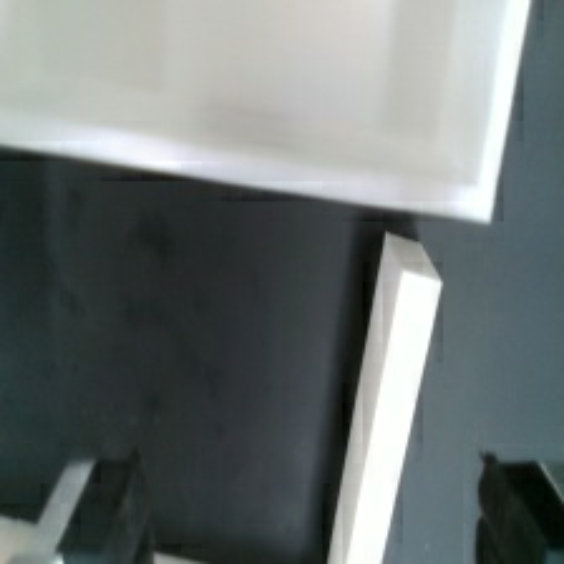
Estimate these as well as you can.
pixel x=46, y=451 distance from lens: 24.5 centimeters
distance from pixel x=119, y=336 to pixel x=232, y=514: 9.8 centimeters
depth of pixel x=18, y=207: 21.0 centimeters
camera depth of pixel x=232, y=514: 26.2 centimeters
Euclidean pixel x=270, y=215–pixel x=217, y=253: 3.2 centimeters
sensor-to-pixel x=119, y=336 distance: 23.0 centimeters
